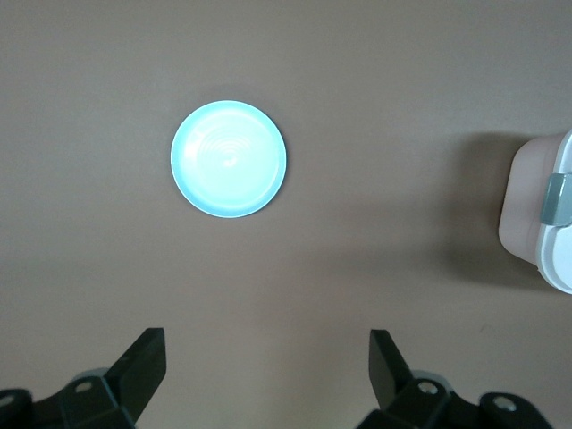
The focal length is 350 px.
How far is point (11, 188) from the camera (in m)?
0.581
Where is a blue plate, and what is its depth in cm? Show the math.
Pixel: (227, 151)
Opposite edges: (228, 101), (228, 217)
Span in pixels = 217 - 101 = 116 px
Physical span ≈ 18.6 cm
Depth = focal length * physical span / span in pixels = 350 * 18.6 / 116 = 56.1 cm
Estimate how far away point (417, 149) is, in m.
0.569
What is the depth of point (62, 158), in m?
0.575
